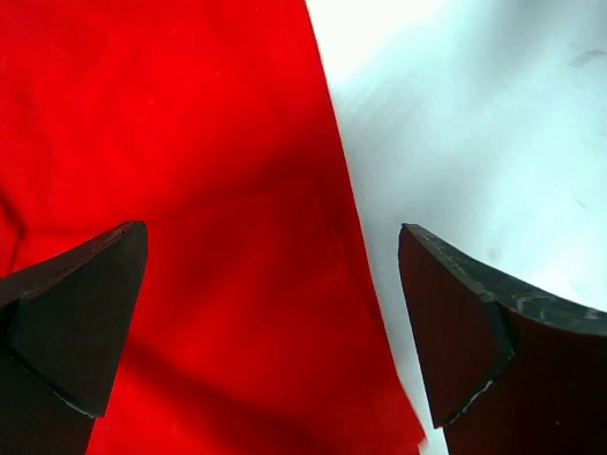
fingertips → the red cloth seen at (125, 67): 9.9 cm.
